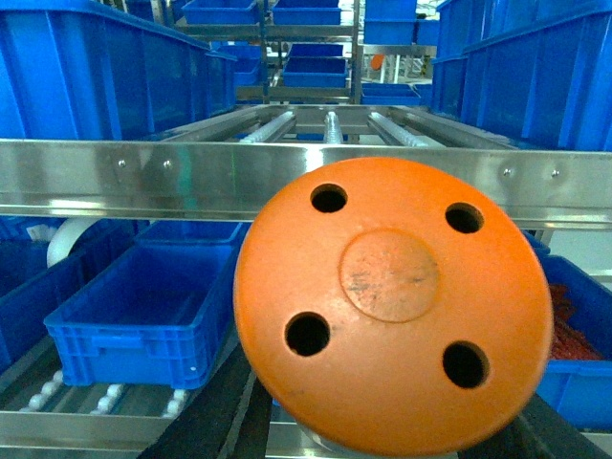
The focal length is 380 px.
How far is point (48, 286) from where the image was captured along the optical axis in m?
0.997

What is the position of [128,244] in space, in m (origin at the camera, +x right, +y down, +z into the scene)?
(-0.681, 0.022, 1.422)

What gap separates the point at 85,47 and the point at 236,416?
1.662 ft

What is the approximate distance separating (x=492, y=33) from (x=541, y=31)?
36.1cm

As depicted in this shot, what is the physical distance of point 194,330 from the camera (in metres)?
0.771

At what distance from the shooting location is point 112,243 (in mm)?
1315

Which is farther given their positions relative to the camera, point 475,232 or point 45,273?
point 45,273

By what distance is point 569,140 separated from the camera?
47.9 cm

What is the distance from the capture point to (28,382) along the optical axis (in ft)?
2.813

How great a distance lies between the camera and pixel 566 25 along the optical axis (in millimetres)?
476

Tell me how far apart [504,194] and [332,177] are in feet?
1.545

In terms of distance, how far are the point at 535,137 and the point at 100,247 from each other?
1230mm

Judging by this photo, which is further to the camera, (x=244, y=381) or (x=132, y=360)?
(x=132, y=360)

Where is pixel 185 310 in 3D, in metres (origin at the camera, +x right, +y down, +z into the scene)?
(-0.369, 0.210, 1.121)

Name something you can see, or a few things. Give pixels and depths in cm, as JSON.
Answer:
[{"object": "orange four-holed disc", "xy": [393, 302], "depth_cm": 6.8}]

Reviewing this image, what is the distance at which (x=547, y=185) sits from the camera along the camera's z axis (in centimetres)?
46.9

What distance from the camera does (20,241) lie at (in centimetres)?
117.2
